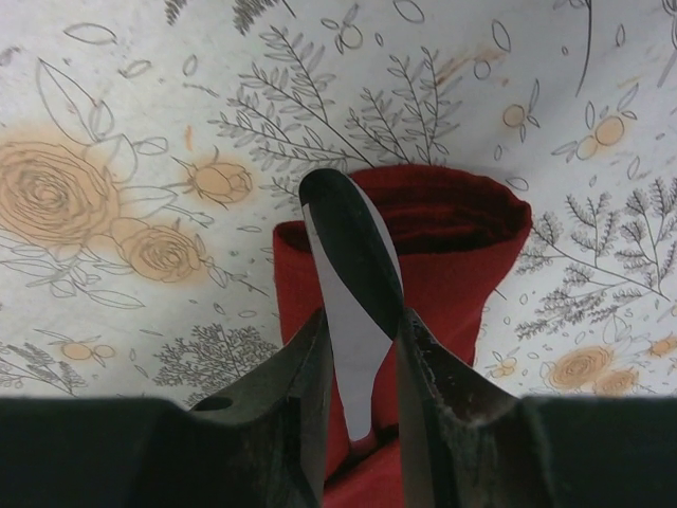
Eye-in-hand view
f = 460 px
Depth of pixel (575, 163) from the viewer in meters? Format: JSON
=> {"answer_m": 0.177}
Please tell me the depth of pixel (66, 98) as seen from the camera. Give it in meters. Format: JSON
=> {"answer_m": 0.140}
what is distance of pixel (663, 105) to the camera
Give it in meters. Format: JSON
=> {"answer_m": 0.165}
